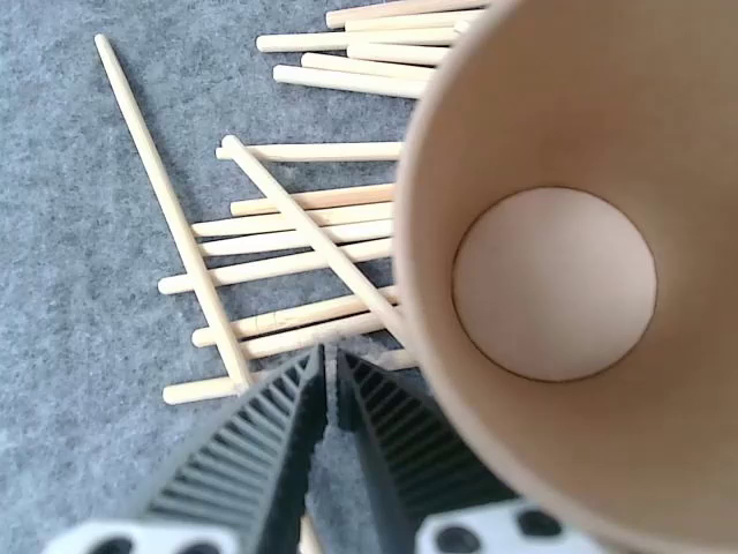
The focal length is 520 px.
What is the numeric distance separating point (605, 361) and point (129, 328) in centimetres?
14.0

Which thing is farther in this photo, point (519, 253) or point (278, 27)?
point (278, 27)

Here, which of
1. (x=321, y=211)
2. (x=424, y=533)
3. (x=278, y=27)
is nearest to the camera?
(x=424, y=533)

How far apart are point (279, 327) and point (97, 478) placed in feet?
0.224

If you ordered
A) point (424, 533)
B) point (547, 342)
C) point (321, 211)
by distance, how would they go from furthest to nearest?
1. point (321, 211)
2. point (547, 342)
3. point (424, 533)

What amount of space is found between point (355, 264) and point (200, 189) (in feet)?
0.193

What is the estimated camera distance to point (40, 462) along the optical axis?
6.12 inches

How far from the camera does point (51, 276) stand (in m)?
0.170

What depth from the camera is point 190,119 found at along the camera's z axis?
180 mm

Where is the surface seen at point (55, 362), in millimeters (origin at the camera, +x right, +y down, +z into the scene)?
(-97, 27, 162)

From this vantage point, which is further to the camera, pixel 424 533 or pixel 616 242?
pixel 616 242

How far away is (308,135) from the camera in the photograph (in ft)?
0.571

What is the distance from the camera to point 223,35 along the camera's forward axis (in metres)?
0.188

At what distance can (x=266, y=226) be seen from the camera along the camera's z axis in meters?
0.163

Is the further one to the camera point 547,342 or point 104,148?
point 104,148

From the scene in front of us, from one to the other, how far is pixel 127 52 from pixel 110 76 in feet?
0.046

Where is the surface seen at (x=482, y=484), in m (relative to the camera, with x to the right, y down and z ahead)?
(0.019, 0.034, 0.085)

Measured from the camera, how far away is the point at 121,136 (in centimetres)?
18.1

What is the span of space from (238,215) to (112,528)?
0.108 meters

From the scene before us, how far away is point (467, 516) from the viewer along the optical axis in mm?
74

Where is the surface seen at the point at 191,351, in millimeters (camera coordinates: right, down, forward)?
(-53, 23, 159)

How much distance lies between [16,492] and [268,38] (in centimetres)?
16.5

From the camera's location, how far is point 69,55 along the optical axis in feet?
0.628
